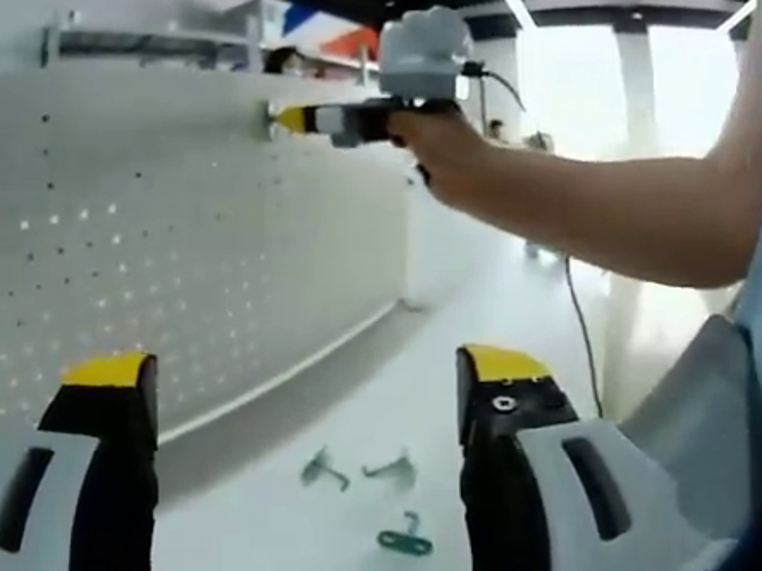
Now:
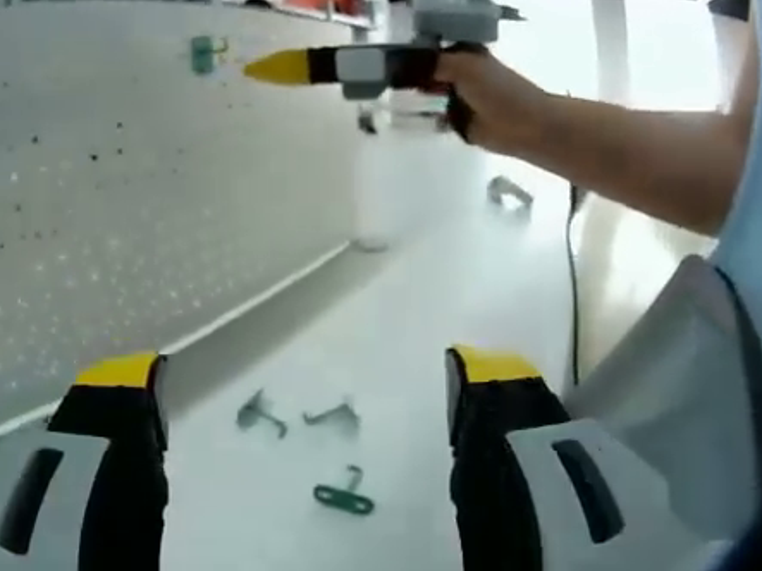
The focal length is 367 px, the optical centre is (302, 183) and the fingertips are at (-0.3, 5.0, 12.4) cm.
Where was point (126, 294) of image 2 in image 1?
[168, 341]
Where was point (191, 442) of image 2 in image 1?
[258, 492]
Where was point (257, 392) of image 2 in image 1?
[321, 449]
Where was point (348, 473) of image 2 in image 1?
[406, 519]
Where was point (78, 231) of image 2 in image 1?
[121, 275]
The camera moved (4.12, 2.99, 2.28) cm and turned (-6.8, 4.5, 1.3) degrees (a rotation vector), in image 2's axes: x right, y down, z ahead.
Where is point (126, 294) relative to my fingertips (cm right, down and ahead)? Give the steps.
Same point in image 1: (168, 341)
Lens distortion: too large to triangulate
Estimated depth: about 31.8 cm
Right of the camera: about -17.2 cm
Down from the camera: about 10.9 cm
Offset = (right, down, depth) - fingertips = (-17.2, 10.9, 31.8) - (-0.3, 5.0, 12.4) = (-16.9, 5.9, 19.4) cm
Between the fingers? no
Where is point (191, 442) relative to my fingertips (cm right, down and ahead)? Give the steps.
Same point in image 1: (258, 492)
Lens distortion: too large to triangulate
Estimated depth: about 24.4 cm
Right of the camera: about -9.4 cm
Down from the camera: about 22.0 cm
Offset = (right, down, depth) - fingertips = (-9.4, 22.0, 24.4) - (-0.3, 5.0, 12.4) = (-9.1, 17.0, 12.0) cm
Between the fingers? no
